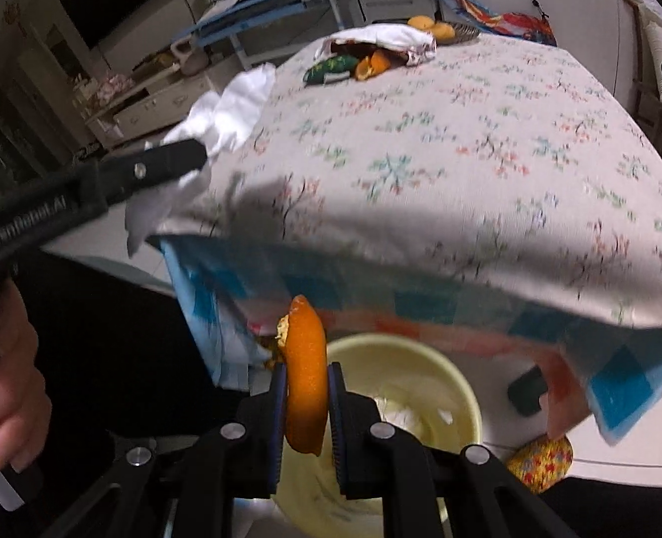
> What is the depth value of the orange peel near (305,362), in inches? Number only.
4
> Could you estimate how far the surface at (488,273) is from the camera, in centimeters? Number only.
17
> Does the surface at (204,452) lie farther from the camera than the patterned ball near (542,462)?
No
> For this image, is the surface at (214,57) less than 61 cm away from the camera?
No
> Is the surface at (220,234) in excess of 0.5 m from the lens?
No
